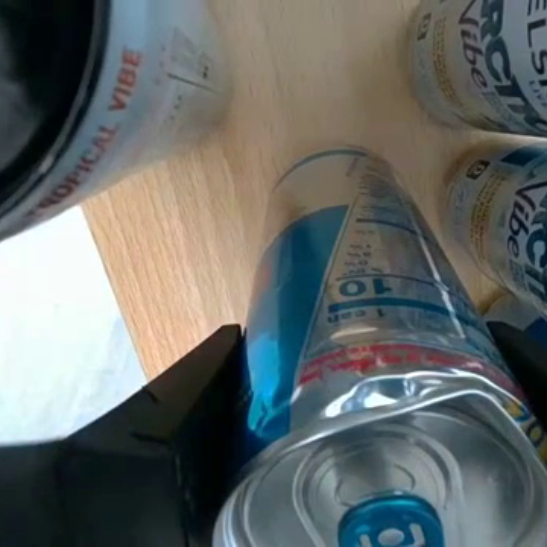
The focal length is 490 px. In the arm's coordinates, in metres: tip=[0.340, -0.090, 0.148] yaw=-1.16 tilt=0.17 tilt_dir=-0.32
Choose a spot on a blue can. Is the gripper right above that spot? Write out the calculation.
Blue can: at (365, 441)
Where the gripper would land: (365, 355)
Error right in the picture ≈ -0.007 m
Error up in the picture ≈ 0.003 m
Picture right, in the arm's axes = (cos(yaw), sin(yaw)) = (cos(-1.16), sin(-1.16)) = (0.399, -0.917)
Picture up, in the arm's axes = (-sin(yaw), cos(yaw)) = (0.917, 0.399)
Move = error right * picture right + error up * picture up = -0.007 * (0.399, -0.917) + 0.003 * (0.917, 0.399) = (0.000, 0.008) m
Target = tip + move = (0.340, -0.090) + (0.000, 0.008) = (0.340, -0.082) m
Length of the move = sqrt(0.000^2 + 0.008^2) = 0.008 m
Lined up (within 0.02 m)? 0.008 < 0.02, so yes
